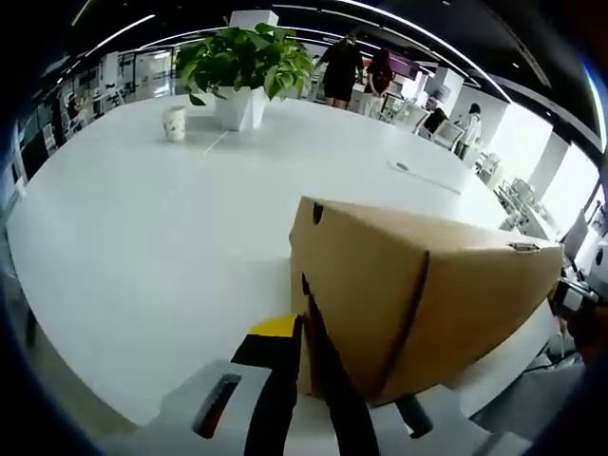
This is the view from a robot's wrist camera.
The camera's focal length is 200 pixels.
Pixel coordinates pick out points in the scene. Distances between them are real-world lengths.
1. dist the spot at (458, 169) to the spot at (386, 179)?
Straight line: 632 mm.
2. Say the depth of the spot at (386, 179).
Its depth is about 436 mm.
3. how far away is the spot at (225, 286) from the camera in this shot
193 mm or so.
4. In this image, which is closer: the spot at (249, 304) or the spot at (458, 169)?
Going with the spot at (249, 304).
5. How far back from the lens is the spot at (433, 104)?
2835 mm, roughly.
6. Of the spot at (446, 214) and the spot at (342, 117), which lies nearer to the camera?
The spot at (446, 214) is the nearer one.
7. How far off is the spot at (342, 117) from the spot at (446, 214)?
Just about 620 mm.
